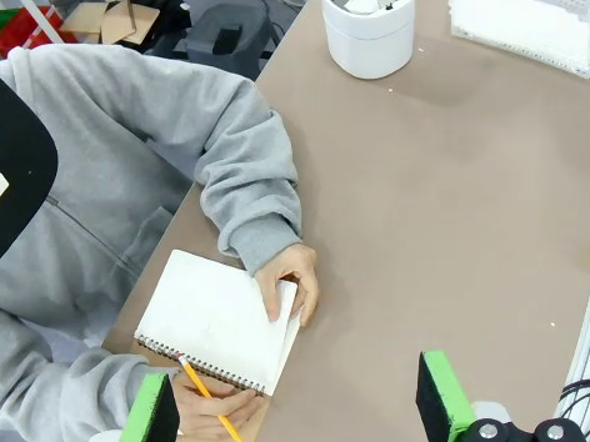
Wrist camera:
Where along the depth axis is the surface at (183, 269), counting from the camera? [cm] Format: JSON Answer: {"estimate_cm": 61.4}
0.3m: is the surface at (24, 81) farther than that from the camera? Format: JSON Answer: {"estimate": true}
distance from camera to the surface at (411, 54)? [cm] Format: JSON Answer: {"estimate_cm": 71.4}
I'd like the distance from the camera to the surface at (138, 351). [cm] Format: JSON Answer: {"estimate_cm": 57.3}
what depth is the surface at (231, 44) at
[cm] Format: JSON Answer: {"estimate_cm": 151.6}
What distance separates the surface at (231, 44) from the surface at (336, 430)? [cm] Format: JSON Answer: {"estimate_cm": 137.1}
